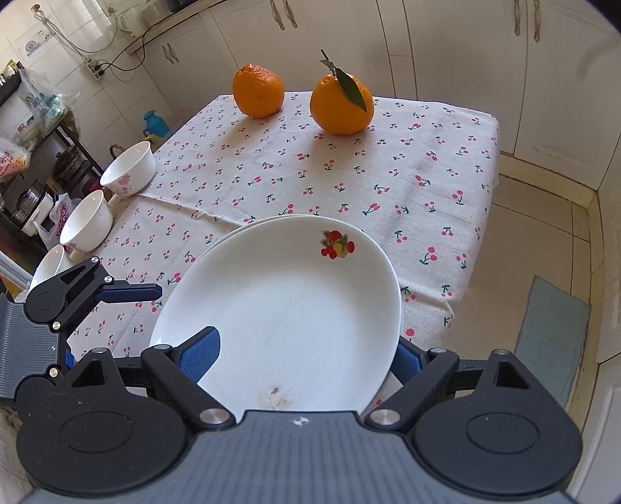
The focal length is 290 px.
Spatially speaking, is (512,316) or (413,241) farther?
(512,316)

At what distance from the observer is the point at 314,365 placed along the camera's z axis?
159 millimetres

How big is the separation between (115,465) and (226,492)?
0.021 meters

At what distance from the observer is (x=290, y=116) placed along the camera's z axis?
40.8 cm

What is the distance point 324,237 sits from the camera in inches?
7.66

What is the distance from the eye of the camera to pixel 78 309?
0.578ft

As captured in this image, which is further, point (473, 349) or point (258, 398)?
point (473, 349)

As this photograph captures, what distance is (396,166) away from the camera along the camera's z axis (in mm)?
290

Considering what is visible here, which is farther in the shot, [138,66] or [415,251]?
[138,66]

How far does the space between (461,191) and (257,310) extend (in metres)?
0.222

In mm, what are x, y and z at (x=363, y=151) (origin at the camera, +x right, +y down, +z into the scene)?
(73, -134, 315)

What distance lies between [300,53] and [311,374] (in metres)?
1.191

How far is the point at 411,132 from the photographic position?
1.028 feet

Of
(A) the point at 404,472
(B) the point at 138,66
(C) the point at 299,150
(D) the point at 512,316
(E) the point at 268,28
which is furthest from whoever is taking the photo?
(B) the point at 138,66

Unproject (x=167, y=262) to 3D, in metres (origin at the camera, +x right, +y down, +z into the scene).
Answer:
(-0.154, -0.004, 0.312)

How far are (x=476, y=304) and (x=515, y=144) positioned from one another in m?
0.595

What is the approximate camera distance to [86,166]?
120.6 centimetres

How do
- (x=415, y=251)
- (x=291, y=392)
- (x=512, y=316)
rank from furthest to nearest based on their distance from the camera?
(x=512, y=316) → (x=415, y=251) → (x=291, y=392)

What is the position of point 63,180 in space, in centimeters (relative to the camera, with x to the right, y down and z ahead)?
(-134.4, -48.6, 117.5)

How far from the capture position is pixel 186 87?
1445 mm

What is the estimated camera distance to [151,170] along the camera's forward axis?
0.422m

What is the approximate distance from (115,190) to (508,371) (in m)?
0.524

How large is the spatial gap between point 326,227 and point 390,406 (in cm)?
14.7
